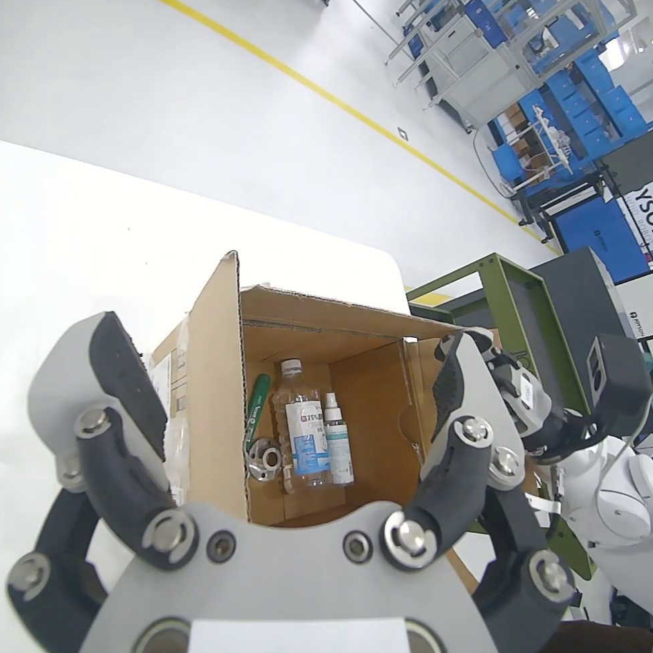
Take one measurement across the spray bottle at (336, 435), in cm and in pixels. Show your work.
Actual span: about 13.8 cm
Edges: (330, 391), (344, 486)
Span in pixels = sqrt((344 - 330)^2 + (486 - 391)^2) = 96 px
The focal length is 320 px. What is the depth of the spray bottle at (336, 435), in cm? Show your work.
Depth = focal length * actual span / span in pixels = 320 * 13.8 / 96 = 46.0 cm
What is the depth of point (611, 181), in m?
3.641
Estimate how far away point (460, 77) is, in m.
3.144
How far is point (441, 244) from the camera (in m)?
2.513
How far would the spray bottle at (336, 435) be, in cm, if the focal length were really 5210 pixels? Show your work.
Depth = focal length * actual span / span in pixels = 5210 * 13.8 / 96 = 748.9 cm
